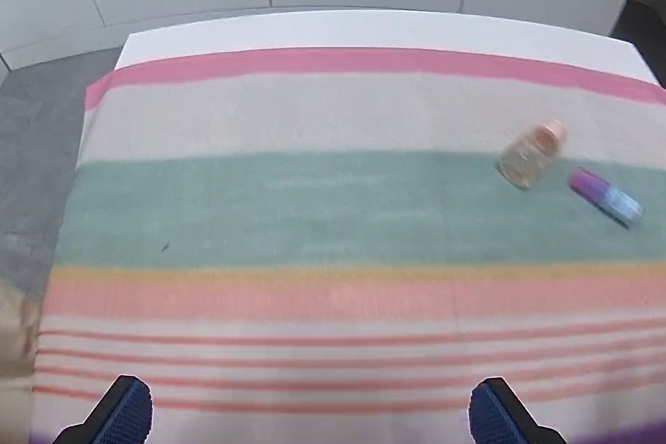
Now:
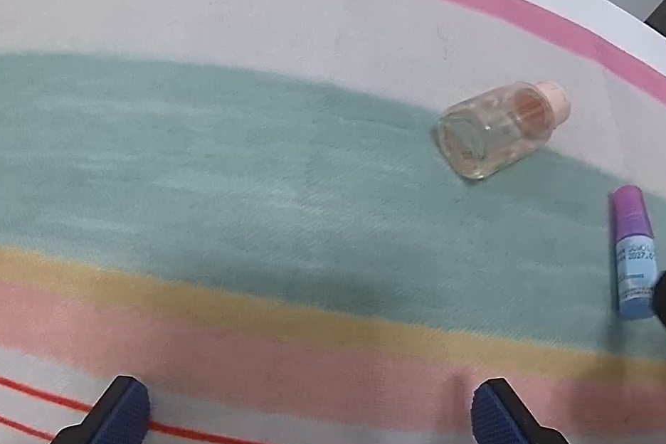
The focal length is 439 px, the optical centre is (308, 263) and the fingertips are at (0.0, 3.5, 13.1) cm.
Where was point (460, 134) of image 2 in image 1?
[511, 165]
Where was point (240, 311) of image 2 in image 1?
[430, 273]
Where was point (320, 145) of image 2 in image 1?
[441, 184]
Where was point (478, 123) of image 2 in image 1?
[519, 156]
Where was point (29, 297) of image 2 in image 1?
[312, 294]
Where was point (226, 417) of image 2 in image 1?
[437, 325]
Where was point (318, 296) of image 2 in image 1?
[468, 259]
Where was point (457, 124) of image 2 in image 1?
[509, 159]
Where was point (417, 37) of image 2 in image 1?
[471, 109]
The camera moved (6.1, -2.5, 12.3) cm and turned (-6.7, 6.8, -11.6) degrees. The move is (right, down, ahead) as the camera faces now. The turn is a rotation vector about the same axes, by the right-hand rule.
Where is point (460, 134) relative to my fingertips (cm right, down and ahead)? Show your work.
Same point in image 1: (511, 165)
Lens distortion: too large to triangulate
Estimated depth ~ 14.9 cm
Right of the camera ~ 5.6 cm
Down from the camera ~ -4.7 cm
Offset = (right, down, depth) - fingertips = (5.6, -4.7, 14.9) - (0.0, 3.5, 13.1) = (5.6, -8.2, 1.8) cm
Would the fingertips close on that exact spot? no
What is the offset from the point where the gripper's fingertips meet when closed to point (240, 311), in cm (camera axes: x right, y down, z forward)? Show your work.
Same point in image 1: (430, 273)
Lens distortion: small
Without the rotation = (430, 273) rotated by (6.7, -6.8, 11.6) degrees = (377, 241)
Disparity in x = 377 - 240 = 137 px
Pixels from centre = 377 - 308 = 69 px
Depth = (focal length * move right - pixels from centre * move ahead) / disparity = (439 * 6.1 - 69 * 12.3) / 137 = (2677.9 - 848.7) / 137 = 1829.2 / 137 = 13.4 cm
Right of the camera = (x - centre x) * depth / focal length = (240 - 308) * 13.4 / 439 = -2.1 cm
Down from the camera = (y - centre y) * depth / focal length = (311 - 263) * 13.4 / 439 = 1.5 cm
Offset = (right, down, depth) - fingertips = (-2.1, 1.5, 13.4) - (0.0, 3.5, 13.1) = (-2.1, -2.0, 0.3) cm
Would the fingertips close on that exact spot? no
